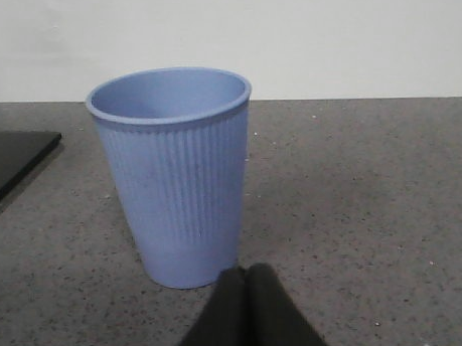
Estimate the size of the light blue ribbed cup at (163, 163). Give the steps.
Actual size ≈ 12.3 cm
Edge pixels: (155, 281), (170, 68)
Size in the image = sqrt((170 - 155)^2 + (281 - 68)^2) = 214 px
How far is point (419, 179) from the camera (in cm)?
37.5
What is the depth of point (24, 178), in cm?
40.4
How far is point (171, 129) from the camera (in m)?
0.217
